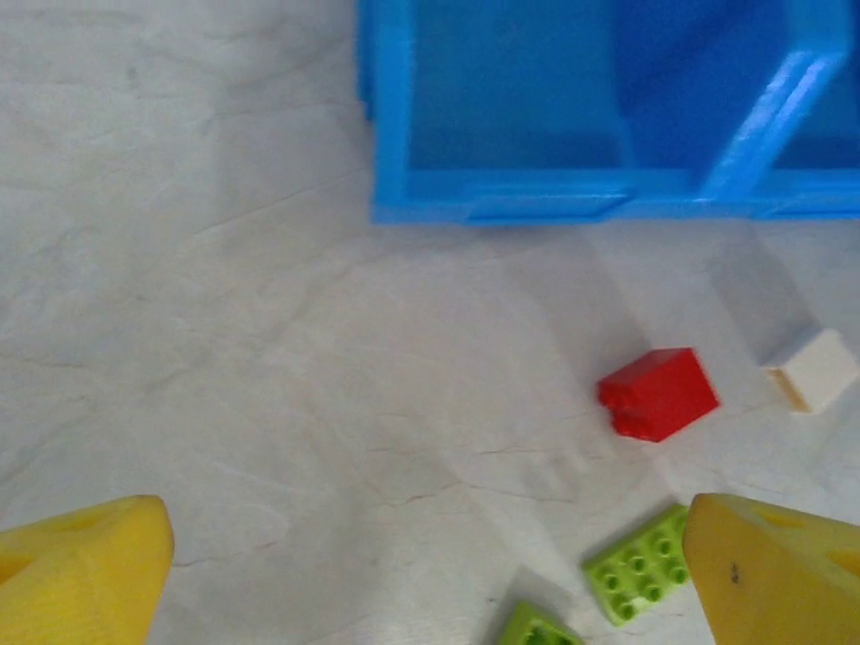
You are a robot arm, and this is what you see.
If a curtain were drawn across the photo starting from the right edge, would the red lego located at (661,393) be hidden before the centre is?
Yes.
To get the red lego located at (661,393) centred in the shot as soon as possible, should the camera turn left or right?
Right.
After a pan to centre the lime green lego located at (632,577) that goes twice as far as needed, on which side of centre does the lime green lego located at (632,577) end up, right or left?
Left.
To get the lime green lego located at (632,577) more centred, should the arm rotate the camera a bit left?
No.
